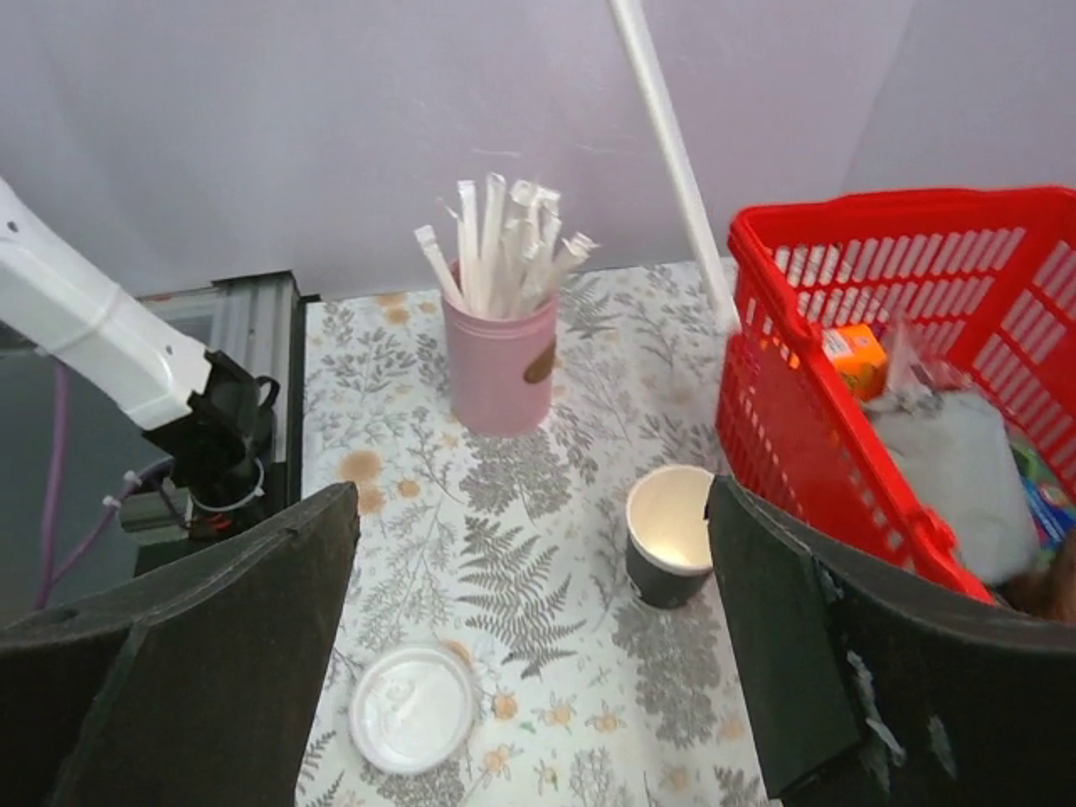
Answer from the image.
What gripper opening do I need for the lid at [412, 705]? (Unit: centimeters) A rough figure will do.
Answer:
About 9 cm across.
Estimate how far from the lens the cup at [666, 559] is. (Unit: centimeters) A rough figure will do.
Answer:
Roughly 46 cm from the viewpoint.
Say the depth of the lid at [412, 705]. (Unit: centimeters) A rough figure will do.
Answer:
It's about 49 cm away.
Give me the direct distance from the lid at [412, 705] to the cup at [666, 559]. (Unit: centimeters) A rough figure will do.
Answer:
Best guess: 22 cm.
